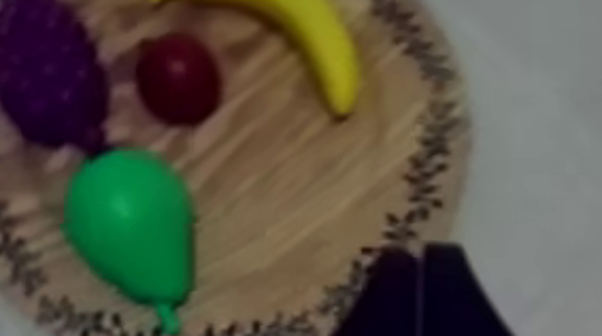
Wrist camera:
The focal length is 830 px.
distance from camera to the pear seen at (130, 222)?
approximately 15.1 inches
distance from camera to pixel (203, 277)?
approximately 16.8 inches
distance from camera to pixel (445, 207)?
approximately 17.2 inches
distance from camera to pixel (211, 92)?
approximately 17.8 inches
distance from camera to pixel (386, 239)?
approximately 17.0 inches
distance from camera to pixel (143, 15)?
approximately 19.5 inches
